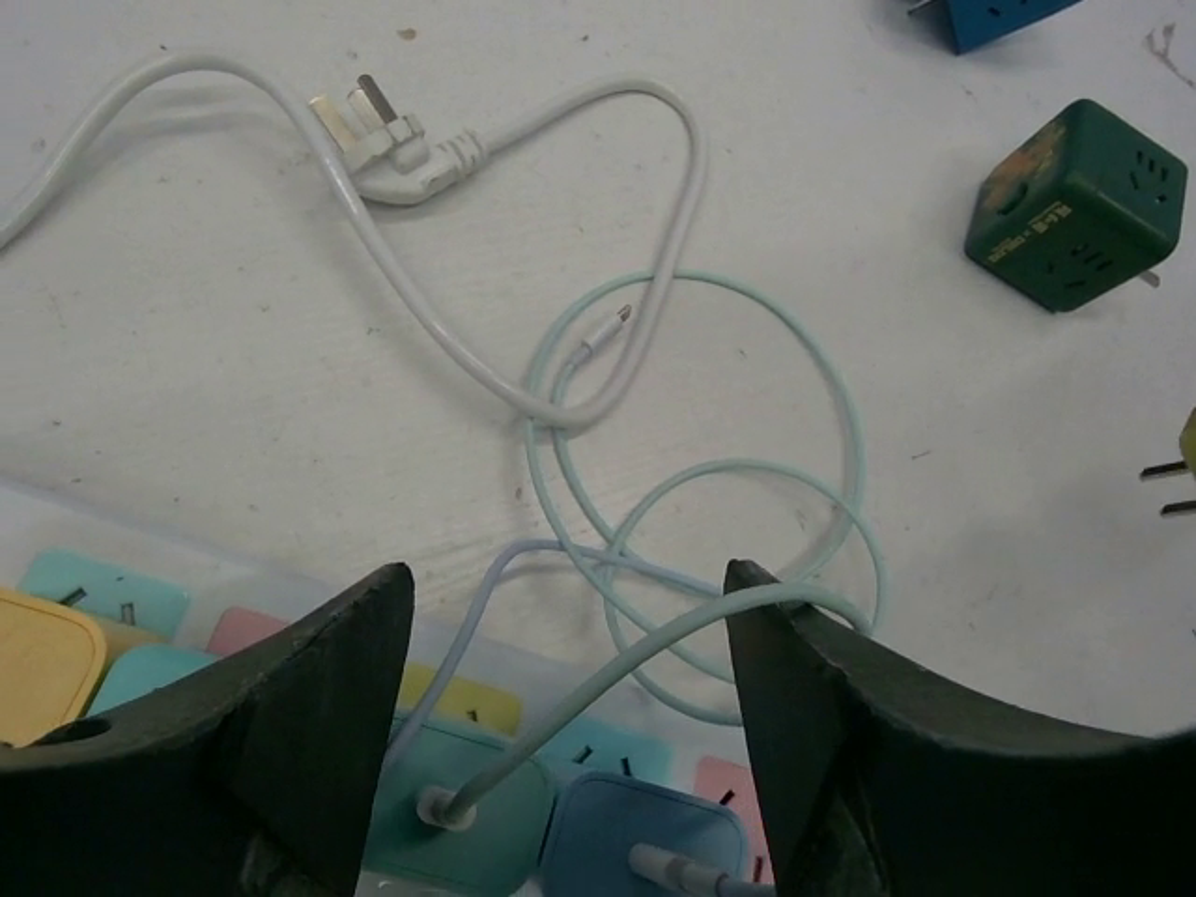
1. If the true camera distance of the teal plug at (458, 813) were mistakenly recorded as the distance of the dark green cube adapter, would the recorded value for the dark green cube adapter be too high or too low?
Too low
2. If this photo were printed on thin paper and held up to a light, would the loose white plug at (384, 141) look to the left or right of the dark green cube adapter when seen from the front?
Left
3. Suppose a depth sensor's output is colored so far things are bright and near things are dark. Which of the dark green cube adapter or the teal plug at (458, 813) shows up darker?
The teal plug
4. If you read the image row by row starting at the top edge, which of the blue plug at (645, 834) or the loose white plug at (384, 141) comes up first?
The loose white plug
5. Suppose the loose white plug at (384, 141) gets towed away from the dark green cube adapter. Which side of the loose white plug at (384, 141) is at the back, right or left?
Right
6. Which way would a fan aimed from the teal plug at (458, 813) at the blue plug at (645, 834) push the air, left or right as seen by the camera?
Right
